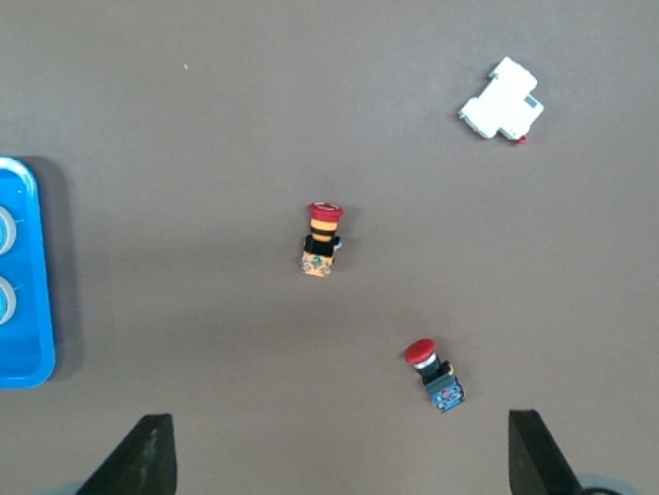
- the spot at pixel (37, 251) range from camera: 65.6 centimeters.
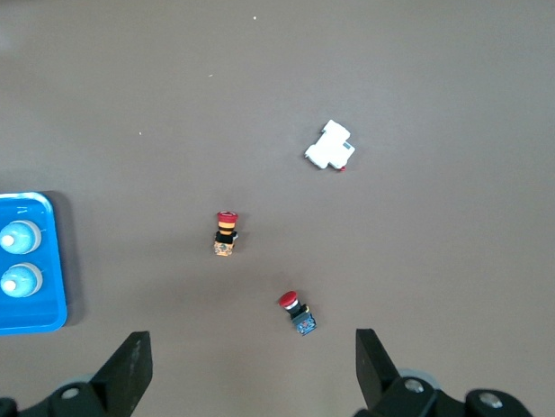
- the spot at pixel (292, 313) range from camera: 65.0 centimeters.
